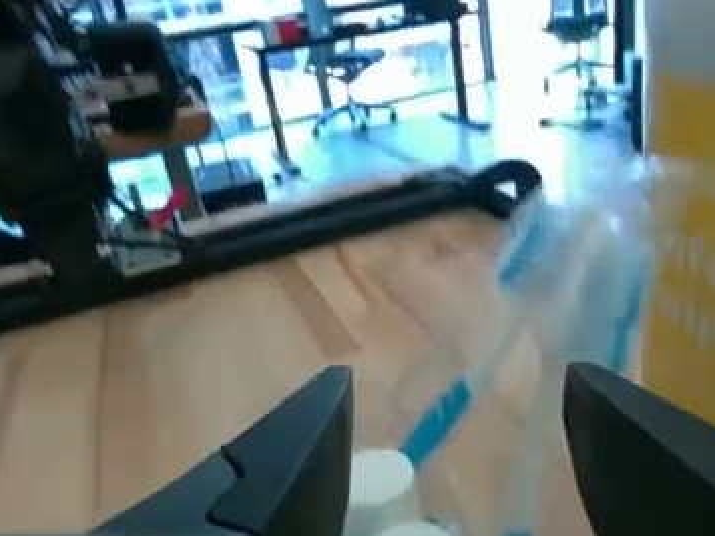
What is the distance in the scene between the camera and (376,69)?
4513 mm

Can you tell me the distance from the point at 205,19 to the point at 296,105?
781mm

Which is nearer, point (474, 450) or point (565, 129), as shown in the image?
point (474, 450)

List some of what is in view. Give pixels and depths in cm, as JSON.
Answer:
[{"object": "white caps", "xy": [382, 514], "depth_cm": 16.4}]

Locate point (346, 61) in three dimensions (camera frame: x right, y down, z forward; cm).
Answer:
(-6.3, -138.0, 443.5)

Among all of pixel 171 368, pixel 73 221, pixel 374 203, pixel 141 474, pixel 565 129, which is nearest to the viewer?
pixel 141 474

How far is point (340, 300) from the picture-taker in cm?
50.3

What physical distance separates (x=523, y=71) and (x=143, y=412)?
4698 mm

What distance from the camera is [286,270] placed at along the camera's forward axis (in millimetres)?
574

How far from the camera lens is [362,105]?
4.538 metres

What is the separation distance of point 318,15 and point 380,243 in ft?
13.245

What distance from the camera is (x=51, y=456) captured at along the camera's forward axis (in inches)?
15.05

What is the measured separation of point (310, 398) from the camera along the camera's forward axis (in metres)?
0.089

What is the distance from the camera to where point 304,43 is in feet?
14.154

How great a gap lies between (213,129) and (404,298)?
46.57 inches

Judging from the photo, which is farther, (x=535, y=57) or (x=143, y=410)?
(x=535, y=57)

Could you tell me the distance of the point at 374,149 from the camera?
4.001m

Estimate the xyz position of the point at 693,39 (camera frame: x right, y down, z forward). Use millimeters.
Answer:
(74, -50, 139)
